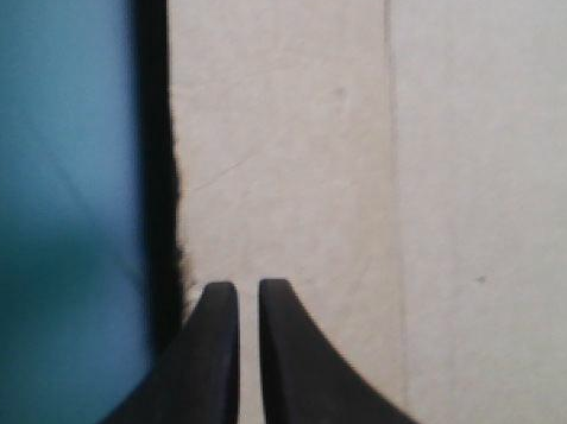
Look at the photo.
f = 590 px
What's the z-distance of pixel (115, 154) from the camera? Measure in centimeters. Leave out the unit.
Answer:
18.7
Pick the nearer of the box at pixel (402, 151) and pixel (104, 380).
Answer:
pixel (104, 380)
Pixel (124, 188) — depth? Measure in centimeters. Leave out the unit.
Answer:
18.9
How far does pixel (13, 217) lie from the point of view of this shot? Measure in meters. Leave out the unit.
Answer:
0.172
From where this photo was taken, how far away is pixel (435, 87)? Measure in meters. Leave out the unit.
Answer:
0.264
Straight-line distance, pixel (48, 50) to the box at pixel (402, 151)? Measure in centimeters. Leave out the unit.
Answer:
15.0
